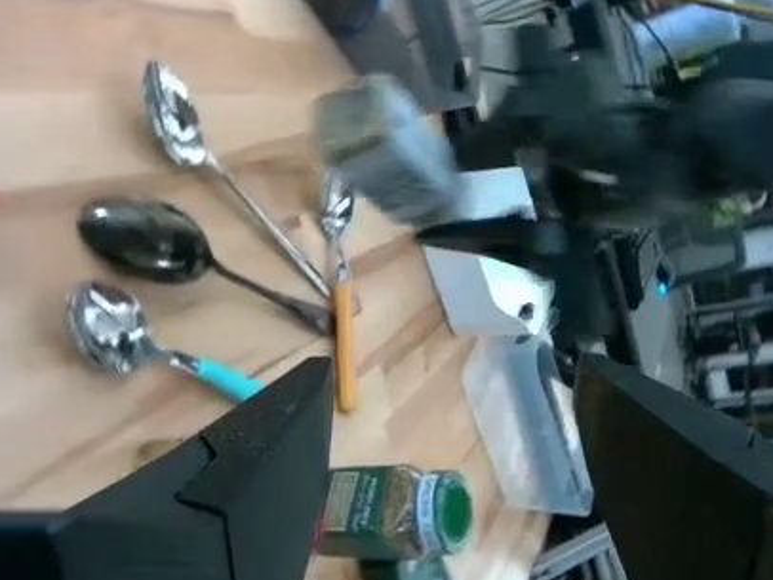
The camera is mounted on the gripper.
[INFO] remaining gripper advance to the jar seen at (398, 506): 174 millimeters
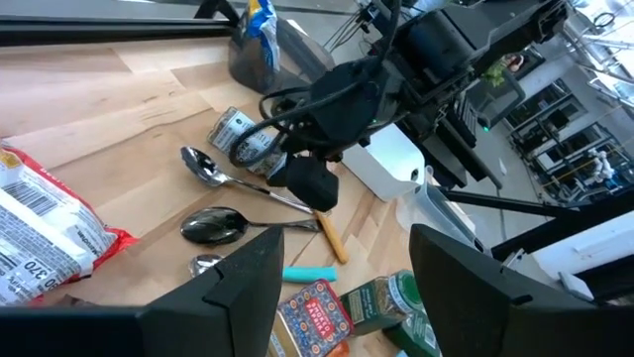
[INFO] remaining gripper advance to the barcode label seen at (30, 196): 109 millimeters
